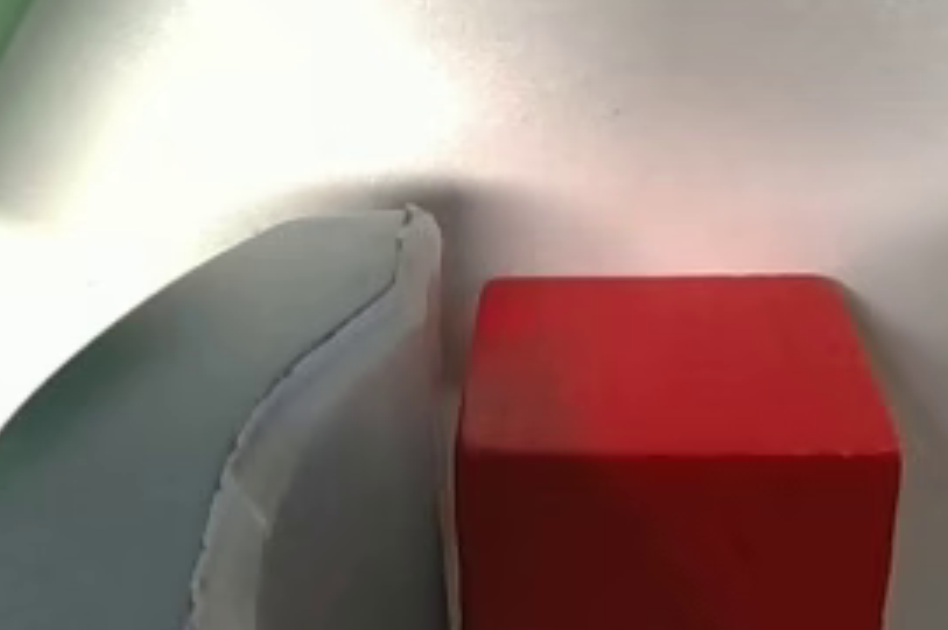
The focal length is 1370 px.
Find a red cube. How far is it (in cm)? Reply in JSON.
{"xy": [676, 526], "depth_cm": 12.1}
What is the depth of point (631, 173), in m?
0.153
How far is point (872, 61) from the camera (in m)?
0.145
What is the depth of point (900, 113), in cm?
14.7
